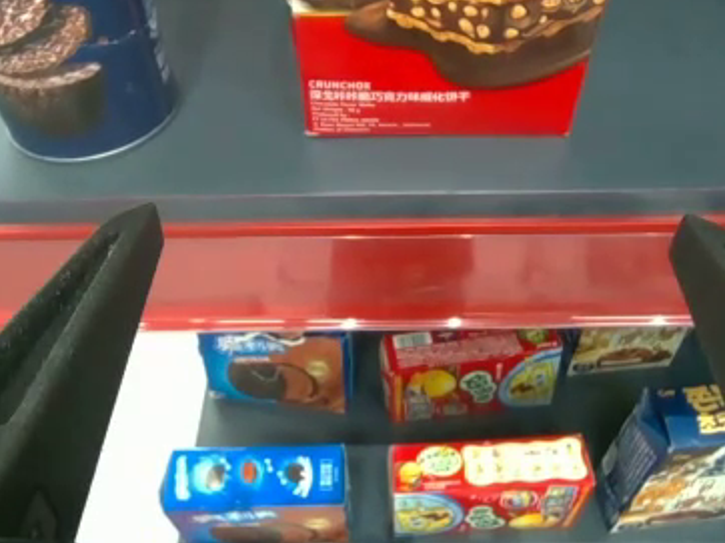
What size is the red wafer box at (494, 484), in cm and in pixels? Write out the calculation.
Physical span: about 15.1 cm
Endpoints: (393, 490), (593, 479)
Apparent span = sqrt((593 - 393)^2 + (490 - 479)^2) = 200 px
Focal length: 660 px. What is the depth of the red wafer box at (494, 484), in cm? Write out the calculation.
Depth = focal length * physical span / apparent span = 660 * 15.1 / 200 = 49.8 cm
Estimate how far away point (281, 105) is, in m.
0.244
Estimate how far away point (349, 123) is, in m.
0.228
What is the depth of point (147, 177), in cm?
22.2
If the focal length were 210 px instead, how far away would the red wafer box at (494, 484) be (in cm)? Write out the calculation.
Depth = focal length * physical span / apparent span = 210 * 15.1 / 200 = 15.9 cm
